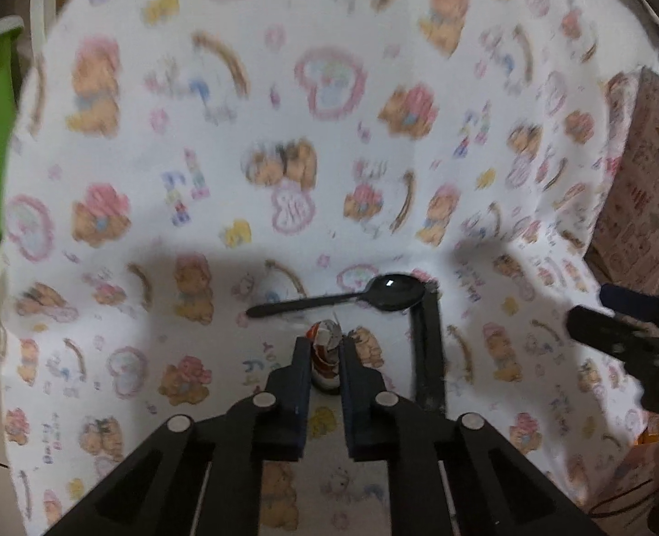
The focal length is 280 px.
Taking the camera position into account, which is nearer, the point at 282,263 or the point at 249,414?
the point at 249,414

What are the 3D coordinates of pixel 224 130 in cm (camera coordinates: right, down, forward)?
(-4.9, -6.5, 11.5)

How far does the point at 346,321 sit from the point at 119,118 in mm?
168

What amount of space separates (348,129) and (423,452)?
0.136 meters

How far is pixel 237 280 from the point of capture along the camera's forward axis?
0.167m

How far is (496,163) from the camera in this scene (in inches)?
6.20

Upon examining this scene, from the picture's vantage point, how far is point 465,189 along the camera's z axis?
0.168 meters

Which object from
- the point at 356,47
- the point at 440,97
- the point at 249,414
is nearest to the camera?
the point at 249,414

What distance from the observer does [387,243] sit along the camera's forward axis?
0.181m

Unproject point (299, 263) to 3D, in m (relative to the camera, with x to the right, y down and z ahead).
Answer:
(-0.019, -0.003, 0.173)

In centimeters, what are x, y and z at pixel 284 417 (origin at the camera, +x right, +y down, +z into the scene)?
(-1.3, 4.4, 7.4)

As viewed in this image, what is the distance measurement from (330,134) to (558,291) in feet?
0.819

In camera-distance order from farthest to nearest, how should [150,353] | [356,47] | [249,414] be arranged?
1. [150,353]
2. [356,47]
3. [249,414]

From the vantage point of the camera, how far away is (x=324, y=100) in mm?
115

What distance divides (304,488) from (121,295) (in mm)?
151

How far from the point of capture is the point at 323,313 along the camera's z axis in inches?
6.87

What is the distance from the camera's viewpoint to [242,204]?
0.143 m

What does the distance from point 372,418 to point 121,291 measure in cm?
15.5

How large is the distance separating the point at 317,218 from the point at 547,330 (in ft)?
0.670

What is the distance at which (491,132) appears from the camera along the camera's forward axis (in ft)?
0.457

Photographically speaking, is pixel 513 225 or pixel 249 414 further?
pixel 513 225

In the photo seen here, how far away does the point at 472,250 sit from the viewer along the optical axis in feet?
0.689

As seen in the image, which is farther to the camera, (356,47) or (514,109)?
(514,109)
